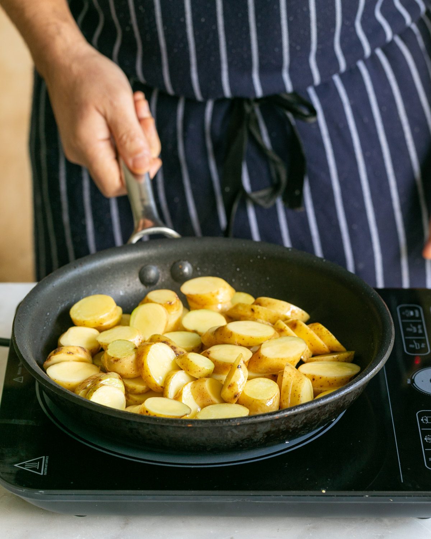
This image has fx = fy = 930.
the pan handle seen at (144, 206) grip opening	21 mm
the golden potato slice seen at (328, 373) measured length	42 mm
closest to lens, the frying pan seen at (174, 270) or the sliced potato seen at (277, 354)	the sliced potato
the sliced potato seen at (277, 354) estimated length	44 mm
